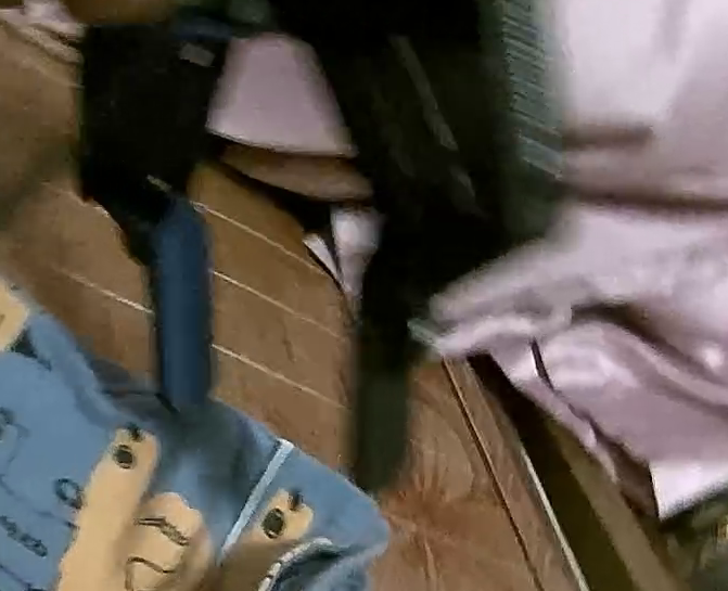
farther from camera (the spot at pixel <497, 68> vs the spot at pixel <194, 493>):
The spot at pixel <194, 493>
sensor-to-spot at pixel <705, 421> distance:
0.524 m
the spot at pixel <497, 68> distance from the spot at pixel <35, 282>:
0.199 m
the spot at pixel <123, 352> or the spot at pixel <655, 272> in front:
The spot at pixel <123, 352>
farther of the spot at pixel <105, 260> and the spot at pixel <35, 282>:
The spot at pixel <105, 260>
